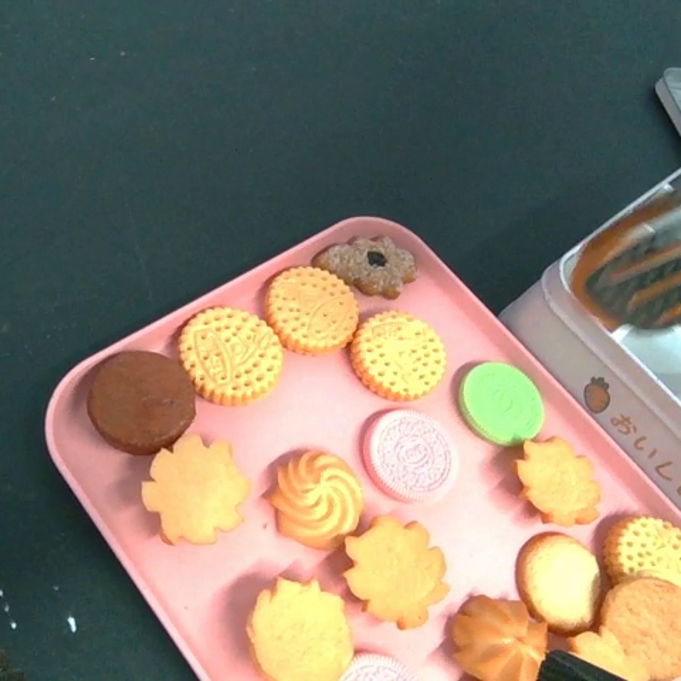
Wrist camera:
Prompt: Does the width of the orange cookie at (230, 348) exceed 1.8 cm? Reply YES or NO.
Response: YES

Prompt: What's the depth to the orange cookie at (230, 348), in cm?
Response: 28.0

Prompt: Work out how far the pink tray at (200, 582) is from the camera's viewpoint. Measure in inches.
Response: 9.4

